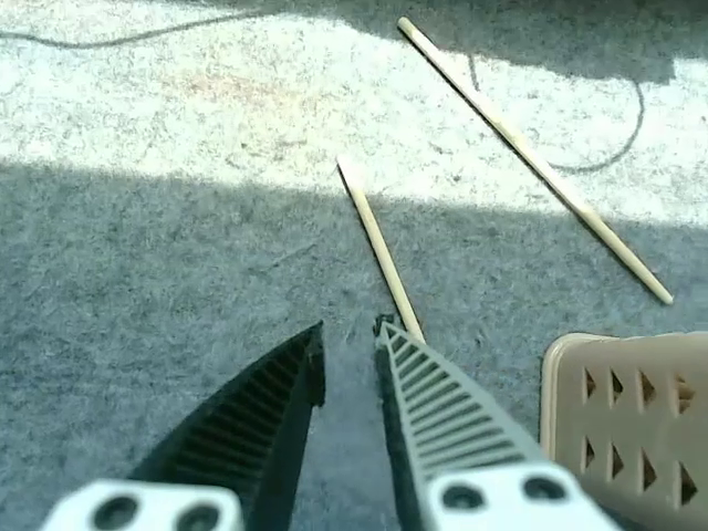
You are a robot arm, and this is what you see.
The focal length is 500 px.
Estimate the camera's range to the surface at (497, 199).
Roughly 24.8 centimetres.
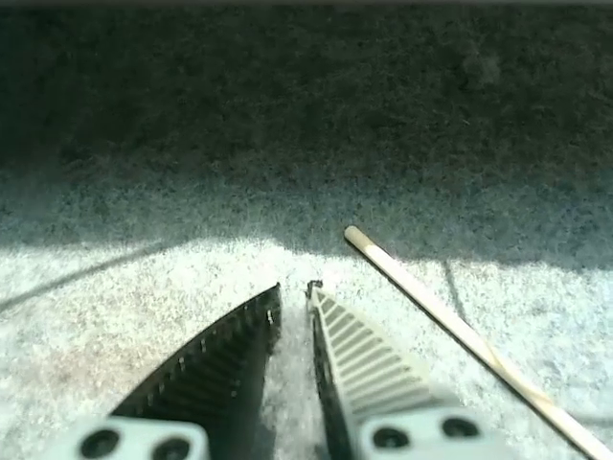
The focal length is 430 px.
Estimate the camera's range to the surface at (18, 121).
Roughly 19.0 centimetres.
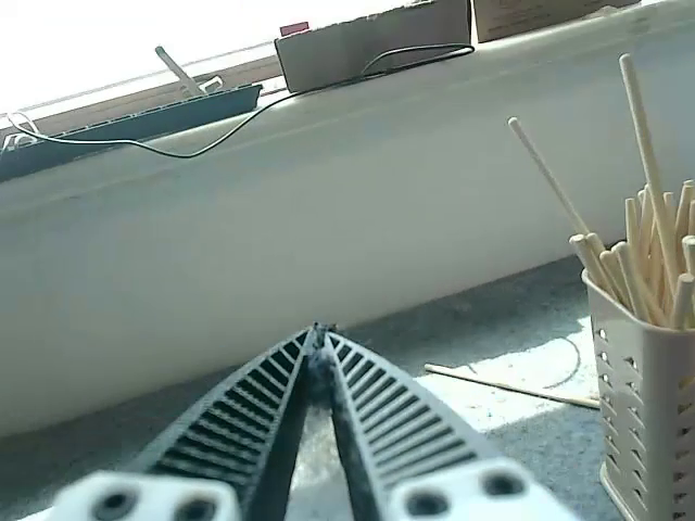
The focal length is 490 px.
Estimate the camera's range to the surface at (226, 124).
Roughly 45.0 centimetres.
